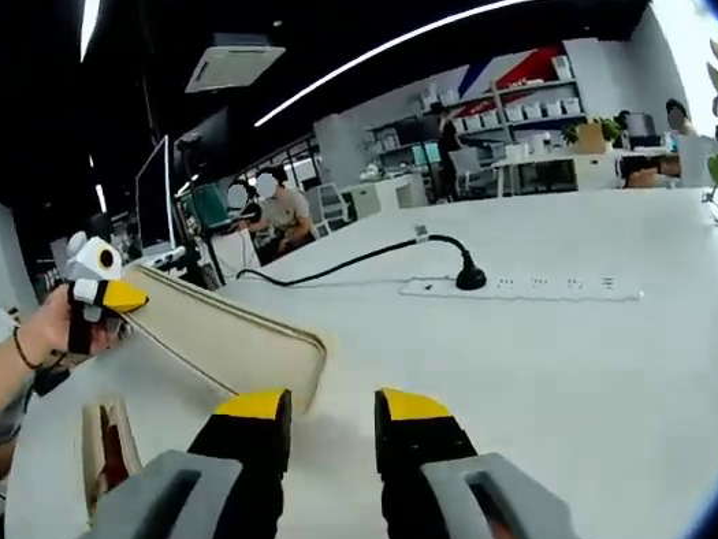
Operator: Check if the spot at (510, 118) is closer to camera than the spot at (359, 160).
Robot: Yes
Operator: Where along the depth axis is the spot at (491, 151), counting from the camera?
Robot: Somewhere near 4.04 meters.
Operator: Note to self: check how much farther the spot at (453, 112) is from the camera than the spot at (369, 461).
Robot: The gap is 4.05 meters.
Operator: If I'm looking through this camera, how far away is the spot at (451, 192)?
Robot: Its depth is about 3.88 meters.
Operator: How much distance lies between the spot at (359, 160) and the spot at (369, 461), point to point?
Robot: It's about 5.76 meters.
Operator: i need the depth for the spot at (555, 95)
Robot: That's 3.00 meters.
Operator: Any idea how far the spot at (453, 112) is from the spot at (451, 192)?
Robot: Approximately 1.60 meters.
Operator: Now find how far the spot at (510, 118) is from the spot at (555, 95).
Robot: About 0.92 meters.
